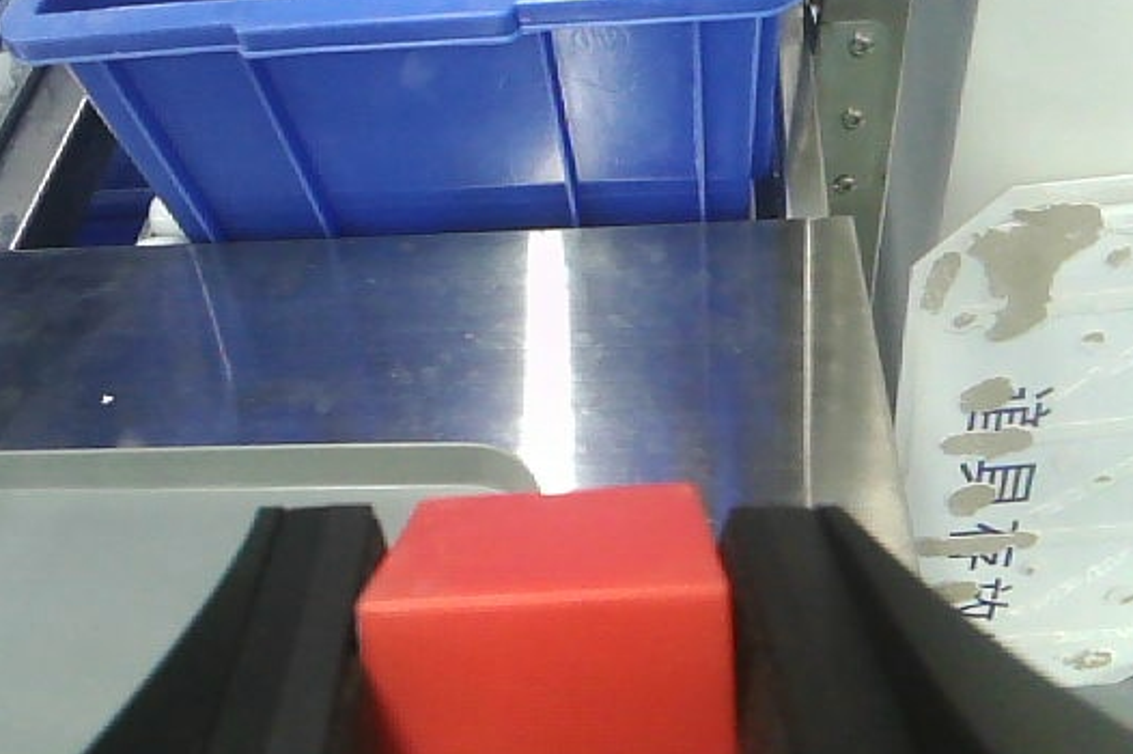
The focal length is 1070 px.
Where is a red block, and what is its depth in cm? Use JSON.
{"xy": [550, 636], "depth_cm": 9.5}
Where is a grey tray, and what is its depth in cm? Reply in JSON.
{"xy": [26, 578], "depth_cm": 42.9}
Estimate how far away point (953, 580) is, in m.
1.077
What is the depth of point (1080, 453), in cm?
94.5
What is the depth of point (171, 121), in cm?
52.9
